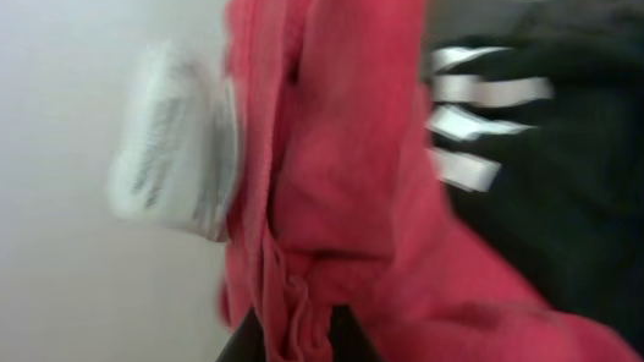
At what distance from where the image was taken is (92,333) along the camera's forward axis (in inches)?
9.14

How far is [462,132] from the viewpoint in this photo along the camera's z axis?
20.4 cm

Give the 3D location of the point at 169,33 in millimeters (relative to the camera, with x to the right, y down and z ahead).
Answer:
(-86, -83, 217)

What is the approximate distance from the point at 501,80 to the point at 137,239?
0.218 m

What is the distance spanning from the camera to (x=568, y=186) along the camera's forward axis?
0.156 meters

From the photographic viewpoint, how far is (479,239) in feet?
0.567

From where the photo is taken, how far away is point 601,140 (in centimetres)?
15.3

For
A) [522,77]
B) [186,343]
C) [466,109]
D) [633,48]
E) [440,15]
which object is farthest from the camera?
[186,343]

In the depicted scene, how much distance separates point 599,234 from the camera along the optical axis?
0.481 ft

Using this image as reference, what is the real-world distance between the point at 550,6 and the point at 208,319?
28.4 cm

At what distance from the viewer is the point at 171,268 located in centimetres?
25.4

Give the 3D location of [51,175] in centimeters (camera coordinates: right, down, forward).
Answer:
(-14.4, -0.3, 20.4)

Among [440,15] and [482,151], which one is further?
[440,15]

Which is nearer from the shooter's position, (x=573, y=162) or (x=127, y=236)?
(x=573, y=162)

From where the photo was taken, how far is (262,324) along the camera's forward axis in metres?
0.076

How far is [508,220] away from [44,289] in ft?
0.779

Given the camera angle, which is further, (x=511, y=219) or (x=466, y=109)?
(x=466, y=109)

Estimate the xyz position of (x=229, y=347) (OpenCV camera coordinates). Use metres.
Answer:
(-0.016, 0.029, 0.068)

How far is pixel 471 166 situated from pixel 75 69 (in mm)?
209

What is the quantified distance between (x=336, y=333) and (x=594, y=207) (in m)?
0.124

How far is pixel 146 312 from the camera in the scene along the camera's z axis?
0.251 metres

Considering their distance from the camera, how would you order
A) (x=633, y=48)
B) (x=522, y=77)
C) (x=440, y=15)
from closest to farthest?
(x=633, y=48) → (x=522, y=77) → (x=440, y=15)

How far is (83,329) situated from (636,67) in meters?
0.299
